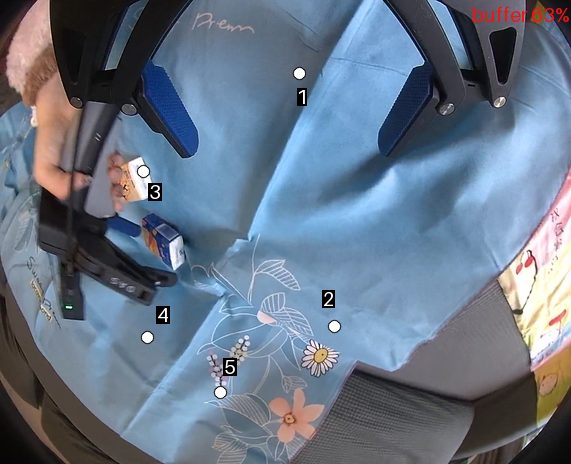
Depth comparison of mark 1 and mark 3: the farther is mark 3.
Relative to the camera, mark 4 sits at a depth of 24.8 cm.
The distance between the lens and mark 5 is 24.4 cm.
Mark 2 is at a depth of 19.6 cm.
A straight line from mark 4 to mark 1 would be 37.5 cm long.
